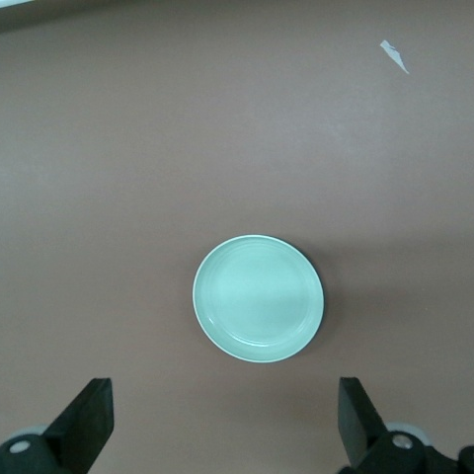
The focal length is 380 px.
Estimate how much forward motion is left before the fingertips come level with the green plate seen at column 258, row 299. Measure in inches.
17 inches.

Where does the green plate sit, left or right, with respect to the gripper?
Right.

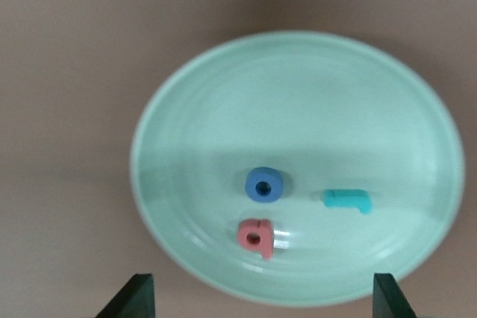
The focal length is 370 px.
Where does the green plate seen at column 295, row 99 sit, left or right, with respect to the gripper?
Right.

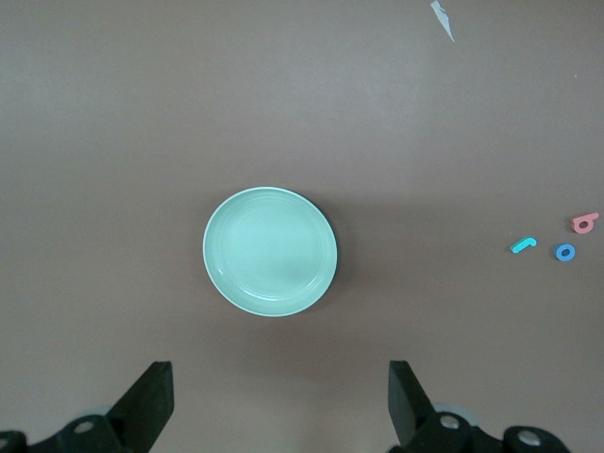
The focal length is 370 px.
Where does the green plate seen at column 270, row 250 sit, left or right, with respect to the gripper?
Left.

